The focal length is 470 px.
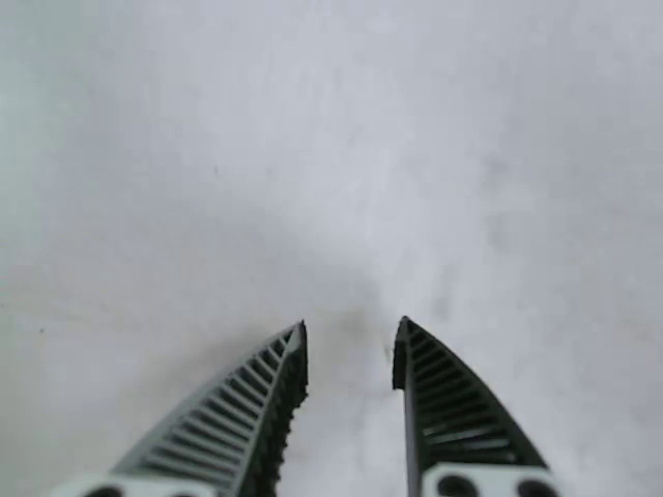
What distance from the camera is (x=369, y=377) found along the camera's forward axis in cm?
13.7

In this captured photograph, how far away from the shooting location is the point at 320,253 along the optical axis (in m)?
0.137

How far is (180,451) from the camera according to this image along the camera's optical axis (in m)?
0.086

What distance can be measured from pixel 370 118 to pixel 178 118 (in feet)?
0.184

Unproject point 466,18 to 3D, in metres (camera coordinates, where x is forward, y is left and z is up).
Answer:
(0.137, -0.039, 0.067)

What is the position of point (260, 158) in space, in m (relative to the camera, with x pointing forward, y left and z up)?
(0.137, 0.021, 0.026)

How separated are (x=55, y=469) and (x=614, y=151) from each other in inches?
7.42

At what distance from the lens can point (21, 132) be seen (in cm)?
13.9

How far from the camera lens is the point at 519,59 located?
5.37 inches

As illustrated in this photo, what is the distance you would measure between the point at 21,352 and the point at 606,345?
17.1cm

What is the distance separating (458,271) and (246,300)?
0.206ft

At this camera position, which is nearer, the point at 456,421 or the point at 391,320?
the point at 456,421

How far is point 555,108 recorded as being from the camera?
0.447 feet

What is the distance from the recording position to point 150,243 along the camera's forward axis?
13.8 centimetres

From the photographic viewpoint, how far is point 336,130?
0.450ft

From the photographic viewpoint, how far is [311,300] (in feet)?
0.450

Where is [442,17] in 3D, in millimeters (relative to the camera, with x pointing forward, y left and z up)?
(137, -32, 67)

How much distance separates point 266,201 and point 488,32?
0.081 m

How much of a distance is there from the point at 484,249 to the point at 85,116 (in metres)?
0.123

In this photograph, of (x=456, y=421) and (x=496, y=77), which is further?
(x=496, y=77)
